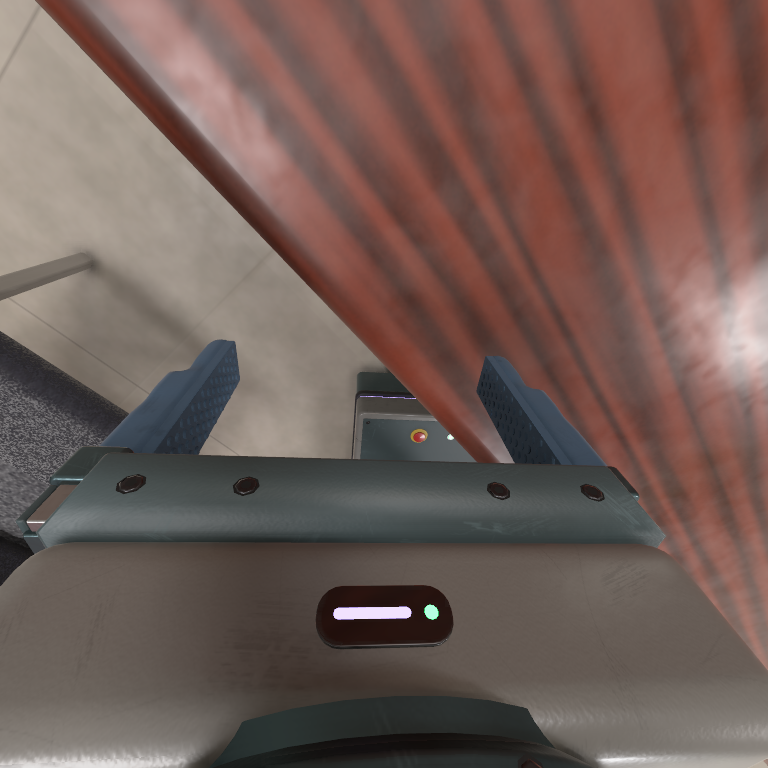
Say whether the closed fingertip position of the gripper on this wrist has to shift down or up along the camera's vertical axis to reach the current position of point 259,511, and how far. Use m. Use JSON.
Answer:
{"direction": "down", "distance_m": 0.030}

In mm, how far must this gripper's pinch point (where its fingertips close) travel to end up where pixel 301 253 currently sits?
151

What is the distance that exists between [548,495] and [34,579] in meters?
0.09

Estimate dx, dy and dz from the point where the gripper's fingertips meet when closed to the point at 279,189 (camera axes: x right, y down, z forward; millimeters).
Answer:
(-63, -127, 83)

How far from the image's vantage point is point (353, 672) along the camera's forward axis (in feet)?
0.14

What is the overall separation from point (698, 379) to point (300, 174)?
409 millimetres

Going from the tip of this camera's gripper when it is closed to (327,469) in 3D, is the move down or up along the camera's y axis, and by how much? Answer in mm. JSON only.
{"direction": "down", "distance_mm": 25}

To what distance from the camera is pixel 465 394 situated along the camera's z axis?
344mm

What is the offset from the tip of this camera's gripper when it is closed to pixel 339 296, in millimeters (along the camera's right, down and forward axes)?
(-27, -64, 126)

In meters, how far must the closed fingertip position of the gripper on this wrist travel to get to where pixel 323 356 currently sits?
0.99

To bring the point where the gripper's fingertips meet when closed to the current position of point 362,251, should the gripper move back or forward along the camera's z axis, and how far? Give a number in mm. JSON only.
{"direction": "forward", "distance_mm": 107}

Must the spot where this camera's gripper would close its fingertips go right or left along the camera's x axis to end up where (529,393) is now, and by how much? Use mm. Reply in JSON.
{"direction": "right", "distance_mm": 65}

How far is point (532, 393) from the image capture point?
135mm

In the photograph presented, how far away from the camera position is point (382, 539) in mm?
62

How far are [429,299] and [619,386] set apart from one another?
0.22 m

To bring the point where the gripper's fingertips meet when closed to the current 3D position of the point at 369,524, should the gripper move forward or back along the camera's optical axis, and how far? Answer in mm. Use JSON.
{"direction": "back", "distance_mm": 100}

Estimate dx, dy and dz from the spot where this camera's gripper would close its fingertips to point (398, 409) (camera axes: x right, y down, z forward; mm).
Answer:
(49, 77, 801)

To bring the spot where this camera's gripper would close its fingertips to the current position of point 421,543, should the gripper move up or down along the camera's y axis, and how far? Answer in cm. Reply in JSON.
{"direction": "down", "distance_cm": 3.6}

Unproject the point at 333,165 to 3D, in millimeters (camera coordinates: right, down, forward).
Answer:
(-34, -148, 241)

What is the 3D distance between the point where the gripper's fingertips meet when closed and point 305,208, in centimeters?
15.5
